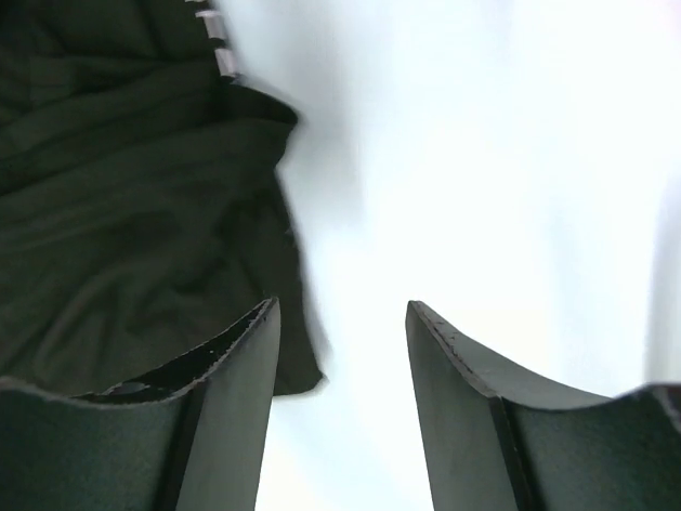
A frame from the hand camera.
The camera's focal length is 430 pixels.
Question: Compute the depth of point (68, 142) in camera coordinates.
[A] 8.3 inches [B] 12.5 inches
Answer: [A] 8.3 inches

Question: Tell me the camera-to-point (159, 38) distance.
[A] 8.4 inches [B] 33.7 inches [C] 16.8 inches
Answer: [A] 8.4 inches

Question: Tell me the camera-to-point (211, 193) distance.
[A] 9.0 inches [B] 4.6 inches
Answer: [A] 9.0 inches

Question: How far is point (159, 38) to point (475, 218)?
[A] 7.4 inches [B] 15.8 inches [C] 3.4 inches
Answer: [A] 7.4 inches

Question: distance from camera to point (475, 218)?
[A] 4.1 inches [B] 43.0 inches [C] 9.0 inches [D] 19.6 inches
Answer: [C] 9.0 inches

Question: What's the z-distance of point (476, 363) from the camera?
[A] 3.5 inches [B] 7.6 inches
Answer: [A] 3.5 inches

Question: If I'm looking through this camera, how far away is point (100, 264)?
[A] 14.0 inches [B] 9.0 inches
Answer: [B] 9.0 inches

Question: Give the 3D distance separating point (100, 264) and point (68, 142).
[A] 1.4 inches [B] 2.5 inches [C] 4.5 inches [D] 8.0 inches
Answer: [B] 2.5 inches

